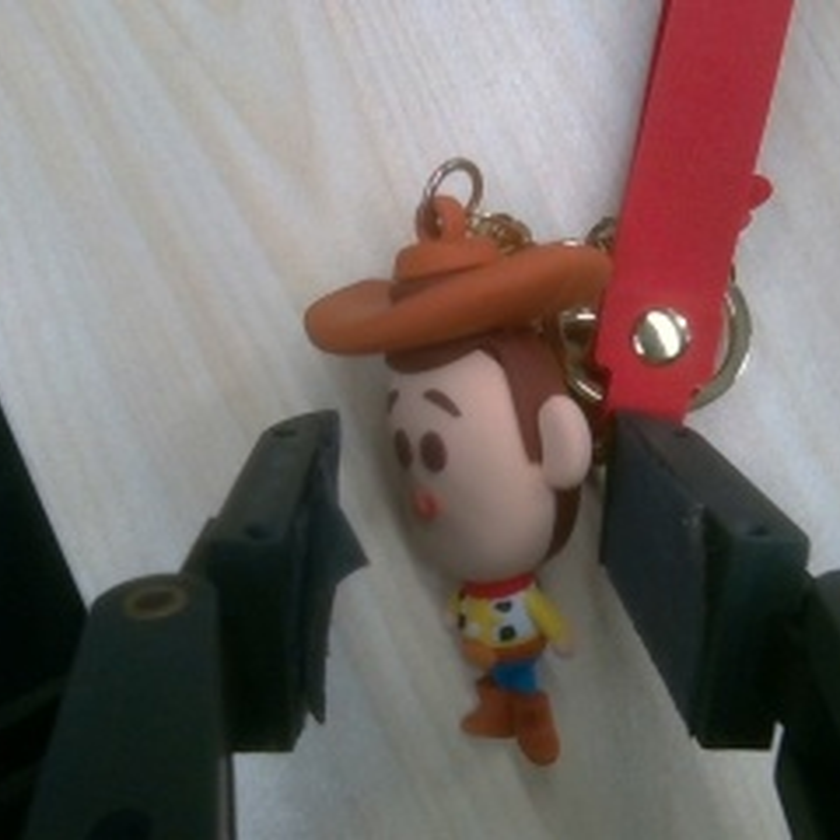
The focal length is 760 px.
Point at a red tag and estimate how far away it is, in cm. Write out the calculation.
Pixel: (698, 187)
Opposite edges: (628, 192), (748, 216)
Size in the image = √((748 − 628)² + (216 − 192)²) = 122 px
Real size ≈ 1.7 cm
Depth = focal length × real size ÷ size in the image = 760 × 1.7 ÷ 122 = 10.6 cm
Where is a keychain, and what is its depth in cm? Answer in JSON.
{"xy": [484, 421], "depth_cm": 9.9}
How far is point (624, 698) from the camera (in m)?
0.118
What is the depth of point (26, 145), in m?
0.129
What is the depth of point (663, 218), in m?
0.107
